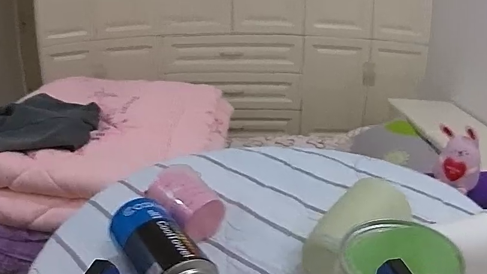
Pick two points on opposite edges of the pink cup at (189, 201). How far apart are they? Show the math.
Physical size ~ 8.8 cm
Endpoints: (159, 173), (218, 229)
Size in the image = sqrt((218 - 159)**2 + (229 - 173)**2) = 81 px
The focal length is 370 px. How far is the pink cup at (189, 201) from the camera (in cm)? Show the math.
Distance from the camera = focal length * physical size / size in the image = 370 * 8.8 / 81 = 40.2 cm
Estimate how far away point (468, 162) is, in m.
0.69
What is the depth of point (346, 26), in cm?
191.9
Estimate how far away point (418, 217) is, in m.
0.41
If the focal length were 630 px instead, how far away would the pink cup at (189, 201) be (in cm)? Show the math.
Distance from the camera = focal length * physical size / size in the image = 630 * 8.8 / 81 = 68.4 cm
